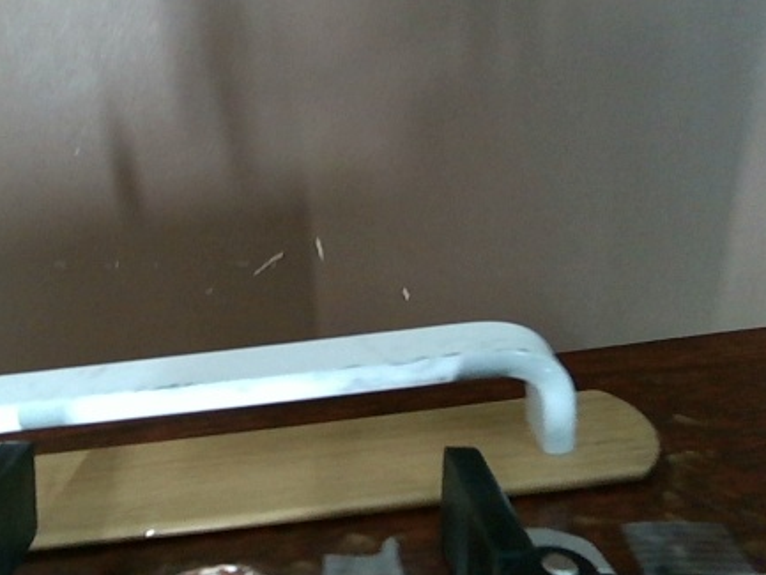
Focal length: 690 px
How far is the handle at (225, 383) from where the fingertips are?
20 millimeters
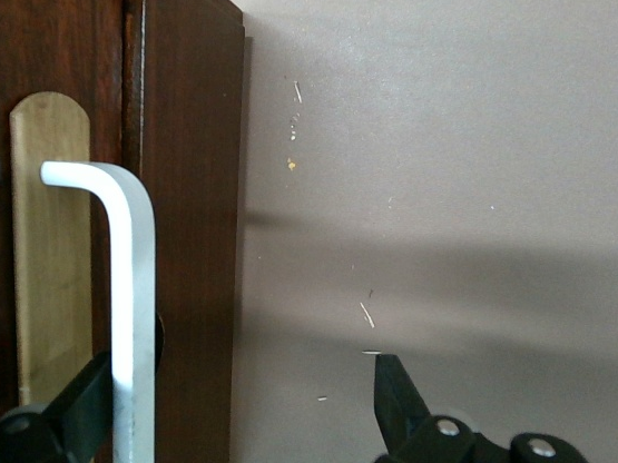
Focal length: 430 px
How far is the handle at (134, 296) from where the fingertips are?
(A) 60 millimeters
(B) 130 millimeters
A
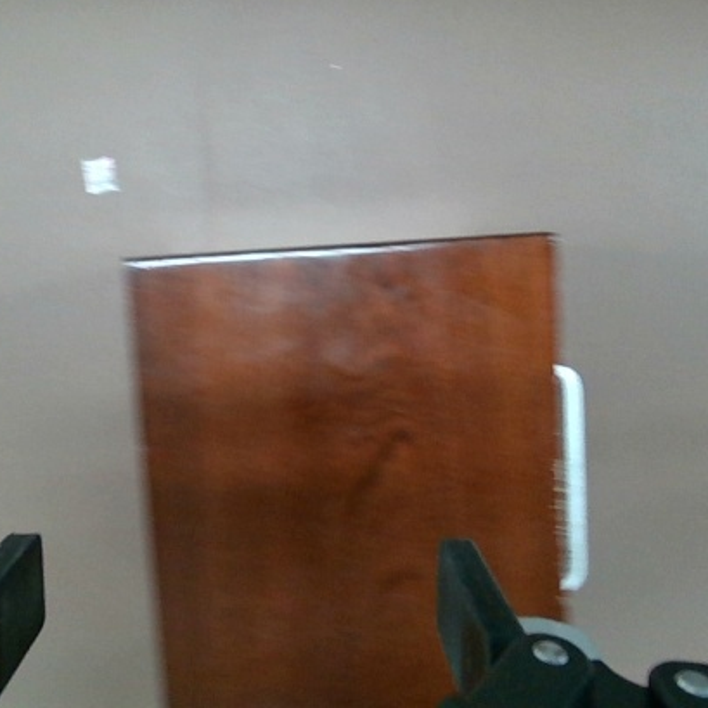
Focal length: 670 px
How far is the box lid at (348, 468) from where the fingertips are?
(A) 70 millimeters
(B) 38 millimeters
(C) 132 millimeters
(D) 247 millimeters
D
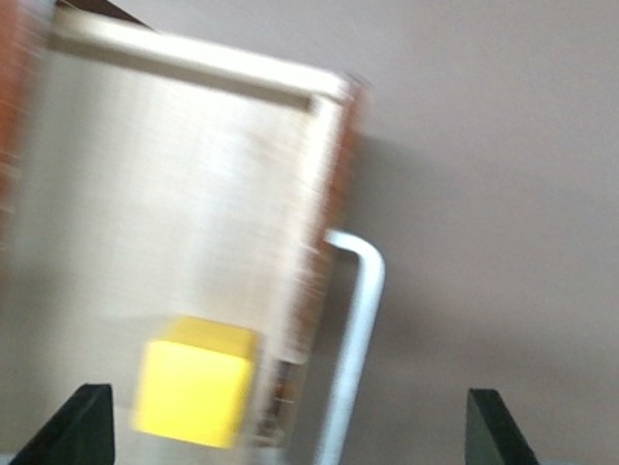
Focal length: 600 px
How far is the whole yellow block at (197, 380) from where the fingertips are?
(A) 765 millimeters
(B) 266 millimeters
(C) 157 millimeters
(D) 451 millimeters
C
